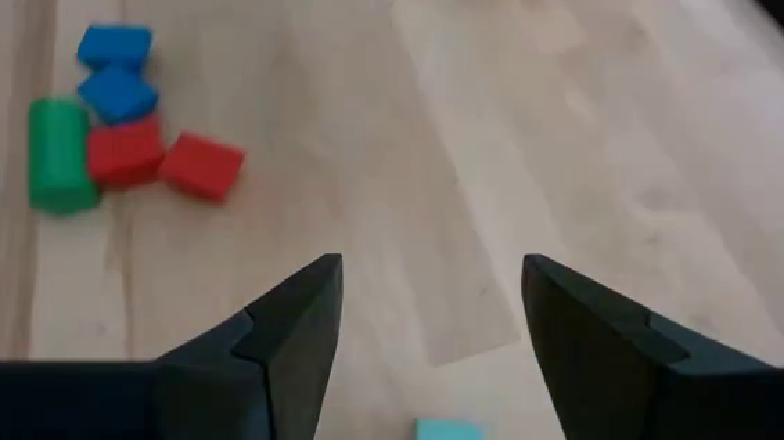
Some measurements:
Is a leftward sweep from the image centre the one that risks meeting the green block at x=63, y=191?
Answer:
Yes
Seen from the wrist camera, if the green block at x=63, y=191 were carried over to a box held by the gripper, which way would the green block at x=63, y=191 move, left or right?
Answer:
Right
